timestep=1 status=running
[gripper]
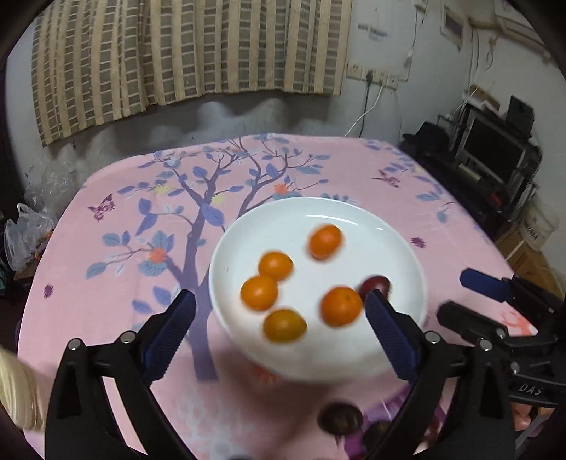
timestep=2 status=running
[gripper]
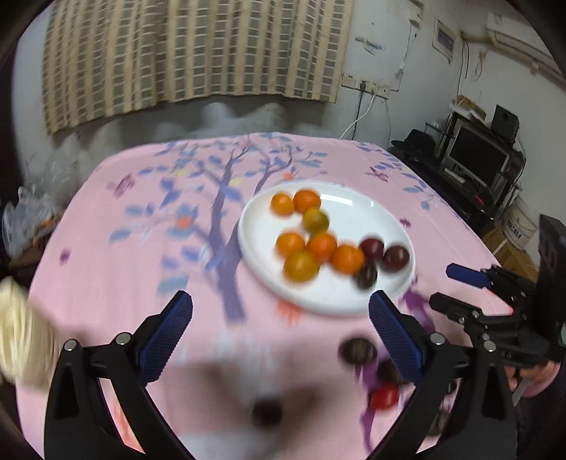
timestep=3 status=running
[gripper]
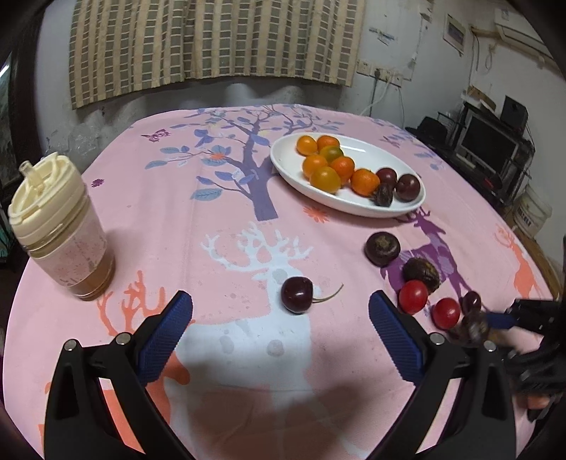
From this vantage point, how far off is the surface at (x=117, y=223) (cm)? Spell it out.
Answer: twenty-one centimetres
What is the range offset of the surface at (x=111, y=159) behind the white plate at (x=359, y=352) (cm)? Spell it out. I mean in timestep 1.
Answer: fifty-seven centimetres
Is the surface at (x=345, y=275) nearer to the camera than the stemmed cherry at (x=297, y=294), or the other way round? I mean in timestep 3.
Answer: the stemmed cherry at (x=297, y=294)
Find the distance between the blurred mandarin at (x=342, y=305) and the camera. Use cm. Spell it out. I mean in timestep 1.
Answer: nineteen centimetres
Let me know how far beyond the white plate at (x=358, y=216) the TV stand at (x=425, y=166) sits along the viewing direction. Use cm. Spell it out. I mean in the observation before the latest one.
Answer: sixty-two centimetres
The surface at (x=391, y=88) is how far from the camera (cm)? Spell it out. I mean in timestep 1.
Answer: eighty-seven centimetres
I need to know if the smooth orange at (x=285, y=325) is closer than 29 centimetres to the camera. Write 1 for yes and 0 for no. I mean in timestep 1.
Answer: 1
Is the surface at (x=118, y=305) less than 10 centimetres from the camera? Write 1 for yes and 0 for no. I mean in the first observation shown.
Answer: 0
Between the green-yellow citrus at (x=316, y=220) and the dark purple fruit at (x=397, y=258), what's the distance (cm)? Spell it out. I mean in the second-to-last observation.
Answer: twelve centimetres
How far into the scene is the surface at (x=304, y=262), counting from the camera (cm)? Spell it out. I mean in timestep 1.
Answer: twenty-seven centimetres
